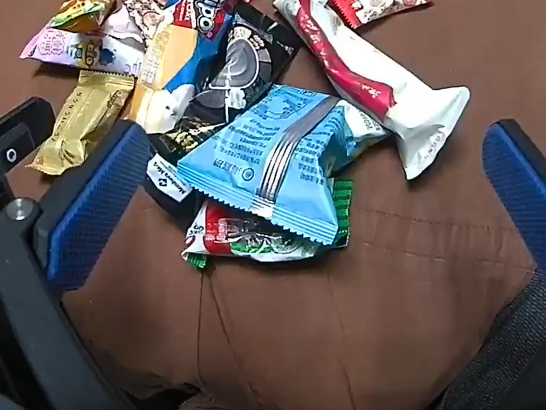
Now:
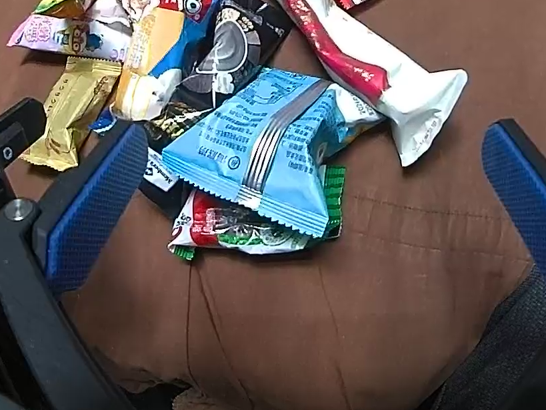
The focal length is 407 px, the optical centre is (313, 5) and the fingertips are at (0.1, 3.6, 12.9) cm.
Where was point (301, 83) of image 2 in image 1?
[311, 99]
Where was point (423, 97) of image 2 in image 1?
[427, 113]
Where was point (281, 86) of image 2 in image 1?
[292, 102]
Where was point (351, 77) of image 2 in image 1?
[359, 93]
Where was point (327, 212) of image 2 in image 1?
[337, 221]
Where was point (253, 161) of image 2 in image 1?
[266, 173]
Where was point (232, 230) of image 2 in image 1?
[244, 239]
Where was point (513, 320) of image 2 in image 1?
[514, 326]
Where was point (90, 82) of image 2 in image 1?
[103, 95]
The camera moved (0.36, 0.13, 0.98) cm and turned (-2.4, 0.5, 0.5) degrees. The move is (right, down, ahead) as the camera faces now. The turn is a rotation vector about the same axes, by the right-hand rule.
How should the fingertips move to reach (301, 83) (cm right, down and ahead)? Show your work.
Match in image 1: (311, 99)
Lens distortion: small
Corrected for the turn = (311, 99) rotated by (2.4, -0.5, -0.5) degrees = (308, 81)
Disparity in x = 308 - 301 = 7 px, too small to triangulate
Depth by eye ≈ 20.4 cm
Right of the camera = (x - centre x) × depth / focal length = (301 - 313) × 20.4 / 407 = -0.6 cm
Down from the camera = (y - centre y) × depth / focal length = (83 - 5) × 20.4 / 407 = 3.9 cm
Offset = (right, down, depth) - fingertips = (-0.6, 3.9, 20.4) - (0.1, 3.6, 12.9) = (-0.7, 0.3, 7.5) cm
Between the fingers? no
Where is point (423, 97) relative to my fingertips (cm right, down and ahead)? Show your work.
Match in image 1: (427, 113)
Lens distortion: small
Corrected for the turn = (427, 113) rotated by (2.4, -0.5, -0.5) degrees = (423, 94)
Disparity in y = 94 - 97 = -3 px, too small to triangulate
Depth by eye ≈ 18.9 cm
Right of the camera ≈ 5.3 cm
Down from the camera ≈ 4.4 cm
Offset = (right, down, depth) - fingertips = (5.3, 4.4, 18.9) - (0.1, 3.6, 12.9) = (5.2, 0.8, 6.0) cm
Between the fingers? no
